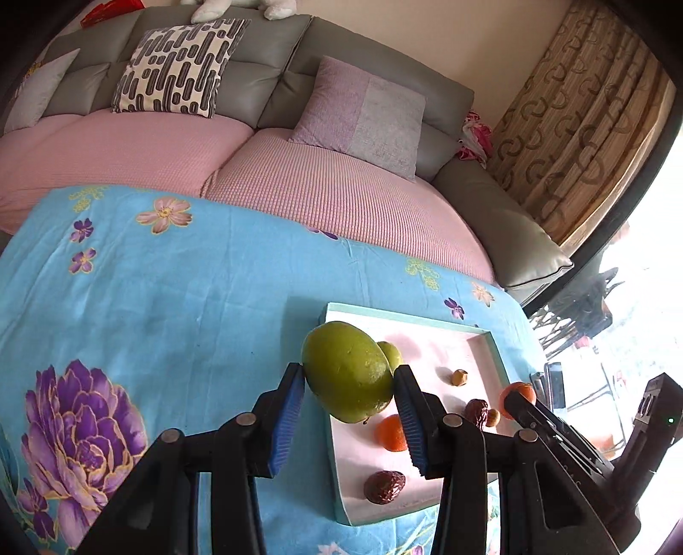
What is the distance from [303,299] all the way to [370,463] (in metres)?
0.202

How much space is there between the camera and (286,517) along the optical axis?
0.527ft

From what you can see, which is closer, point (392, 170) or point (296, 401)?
point (296, 401)

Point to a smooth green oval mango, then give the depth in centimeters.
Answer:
[348, 372], 10.5 centimeters

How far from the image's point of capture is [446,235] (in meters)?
0.612

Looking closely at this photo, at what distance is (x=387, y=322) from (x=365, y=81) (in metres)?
0.774

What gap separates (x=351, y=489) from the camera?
198 mm

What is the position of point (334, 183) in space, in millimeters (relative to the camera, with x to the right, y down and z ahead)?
(-26, -257, 532)

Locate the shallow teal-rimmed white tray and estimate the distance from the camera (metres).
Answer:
(491, 342), 0.388 metres

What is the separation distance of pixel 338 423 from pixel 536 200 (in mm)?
1119

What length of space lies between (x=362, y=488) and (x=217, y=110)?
1.006 metres

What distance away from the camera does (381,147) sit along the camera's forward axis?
26.59 inches

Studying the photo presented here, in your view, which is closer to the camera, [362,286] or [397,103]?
[362,286]

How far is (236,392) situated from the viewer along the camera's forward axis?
215 millimetres

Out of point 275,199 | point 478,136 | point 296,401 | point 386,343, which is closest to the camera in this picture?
point 296,401

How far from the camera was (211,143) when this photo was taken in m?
0.500

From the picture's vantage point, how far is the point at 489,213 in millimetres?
730

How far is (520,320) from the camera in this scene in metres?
0.543

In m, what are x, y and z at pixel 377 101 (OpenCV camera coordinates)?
(0.096, -0.612, 0.631)
